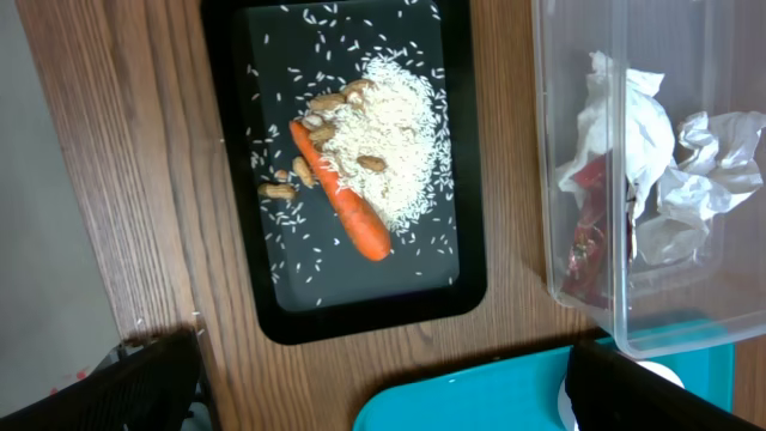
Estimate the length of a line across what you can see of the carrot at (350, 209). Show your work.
Real size ~ 12.9 cm
Edge pixels: (289, 123), (385, 257)
Size in the image = sqrt((385 - 289)**2 + (257 - 123)**2) = 165 px
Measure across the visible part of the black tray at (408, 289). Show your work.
Real size ~ 20.3 cm
Edge pixels: (232, 173), (477, 157)
Size in the image = sqrt((477 - 232)**2 + (173 - 157)**2) = 246 px
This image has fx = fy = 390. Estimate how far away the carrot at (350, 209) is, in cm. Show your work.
Distance = focal length * real size / size in the image = 390 * 12.9 / 165 = 30.5 cm
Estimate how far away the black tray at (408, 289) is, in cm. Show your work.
Distance = focal length * real size / size in the image = 390 * 20.3 / 246 = 32.2 cm
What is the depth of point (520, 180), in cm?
35.1
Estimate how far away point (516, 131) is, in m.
0.342
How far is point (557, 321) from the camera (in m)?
0.386
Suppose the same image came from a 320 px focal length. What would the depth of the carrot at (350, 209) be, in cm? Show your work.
Distance = focal length * real size / size in the image = 320 * 12.9 / 165 = 25.0 cm
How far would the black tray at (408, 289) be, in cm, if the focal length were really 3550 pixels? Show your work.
Distance = focal length * real size / size in the image = 3550 * 20.3 / 246 = 292.9 cm
